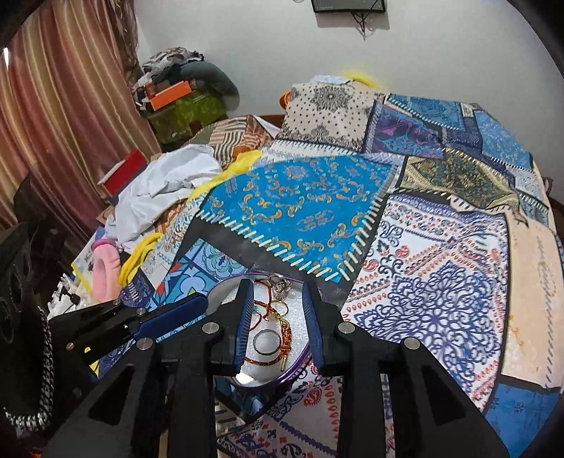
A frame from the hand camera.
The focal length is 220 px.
Operator: Pixel (444,349) and pixel (396,297): distance?
A: 74 mm
B: 48 mm
C: 31 mm
D: 20 mm
Robot: A: 74 mm
Operator: Tell me how far into the scene pixel (296,356) sits, measured from the camera.
A: 420 mm
B: 241 mm
C: 139 mm
Robot: C: 139 mm
Operator: Where along the depth axis is pixel (235,316), counting from the camera?
A: 360 mm
B: 83 mm
C: 749 mm
D: 173 mm
Robot: B: 83 mm
